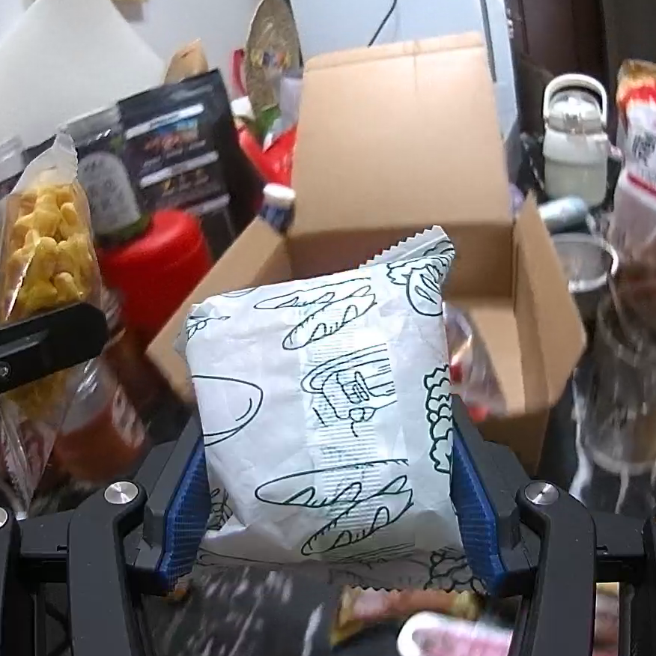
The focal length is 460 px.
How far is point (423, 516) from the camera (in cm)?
8.3
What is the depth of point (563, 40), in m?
3.019
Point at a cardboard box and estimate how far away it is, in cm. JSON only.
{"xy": [398, 141], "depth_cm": 47.1}
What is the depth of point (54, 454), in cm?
33.1
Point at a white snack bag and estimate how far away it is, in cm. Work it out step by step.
Position in the image: (323, 382)
Opposite edges: (200, 420), (451, 407)
Apparent size = sqrt((451 - 200)**2 + (420 - 407)**2) = 251 px
Real size ~ 5.5 cm
Distance from the camera = focal length * real size / apparent size = 460 * 5.5 / 251 = 10.1 cm
